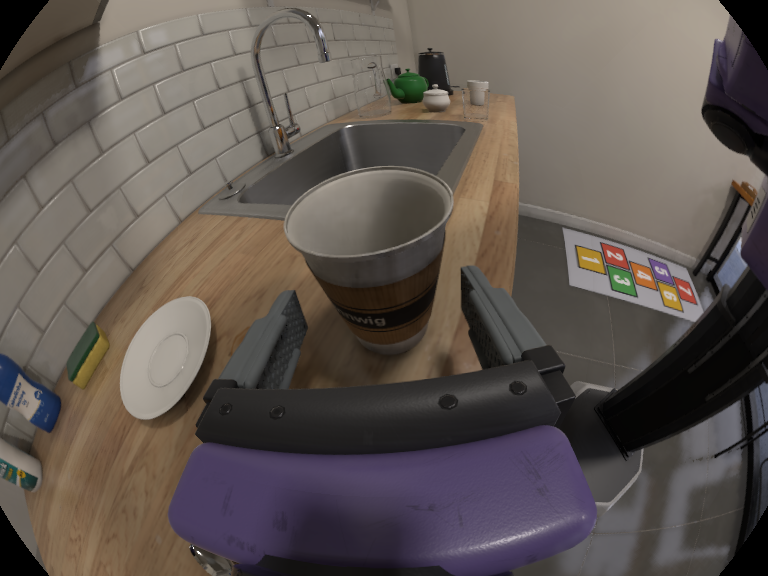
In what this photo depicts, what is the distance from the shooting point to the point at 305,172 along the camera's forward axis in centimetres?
61.8

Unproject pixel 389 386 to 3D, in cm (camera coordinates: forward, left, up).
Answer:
(6.5, -0.1, -2.5)

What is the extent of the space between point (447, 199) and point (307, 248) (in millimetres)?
83

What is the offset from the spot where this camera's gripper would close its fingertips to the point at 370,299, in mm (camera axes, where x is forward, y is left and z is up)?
(-22, 4, 1)

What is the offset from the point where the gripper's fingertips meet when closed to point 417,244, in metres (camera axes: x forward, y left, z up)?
(-0.046, -0.016, 0.024)

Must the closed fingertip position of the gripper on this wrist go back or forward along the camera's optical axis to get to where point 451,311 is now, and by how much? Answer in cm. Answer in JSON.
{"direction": "forward", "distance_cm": 6.1}

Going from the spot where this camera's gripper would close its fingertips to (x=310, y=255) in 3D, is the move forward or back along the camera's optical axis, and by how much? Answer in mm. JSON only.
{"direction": "back", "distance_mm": 43}

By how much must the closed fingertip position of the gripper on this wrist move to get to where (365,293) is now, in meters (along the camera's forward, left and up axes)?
(-0.026, 0.006, 0.004)

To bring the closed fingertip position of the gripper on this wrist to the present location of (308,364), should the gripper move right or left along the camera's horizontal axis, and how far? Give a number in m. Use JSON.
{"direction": "left", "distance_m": 0.057}

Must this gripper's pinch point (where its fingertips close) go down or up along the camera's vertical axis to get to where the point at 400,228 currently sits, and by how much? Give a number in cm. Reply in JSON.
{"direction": "up", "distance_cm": 4.9}

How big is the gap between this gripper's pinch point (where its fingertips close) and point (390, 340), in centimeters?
3.4

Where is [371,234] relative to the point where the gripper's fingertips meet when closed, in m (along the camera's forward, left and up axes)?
(0.040, 0.006, 0.046)

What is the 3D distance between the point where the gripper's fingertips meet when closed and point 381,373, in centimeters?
6.5

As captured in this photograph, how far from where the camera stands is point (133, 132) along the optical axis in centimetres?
27.8

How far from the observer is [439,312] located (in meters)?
0.216

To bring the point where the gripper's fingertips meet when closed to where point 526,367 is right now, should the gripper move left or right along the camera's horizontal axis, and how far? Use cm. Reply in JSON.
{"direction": "right", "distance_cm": 4.0}

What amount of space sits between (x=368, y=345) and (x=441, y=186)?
0.393 feet

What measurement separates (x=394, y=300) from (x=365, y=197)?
81 mm

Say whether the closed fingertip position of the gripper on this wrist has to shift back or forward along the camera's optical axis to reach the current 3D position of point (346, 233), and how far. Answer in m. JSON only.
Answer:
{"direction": "forward", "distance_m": 0.032}

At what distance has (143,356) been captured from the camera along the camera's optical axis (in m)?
0.209
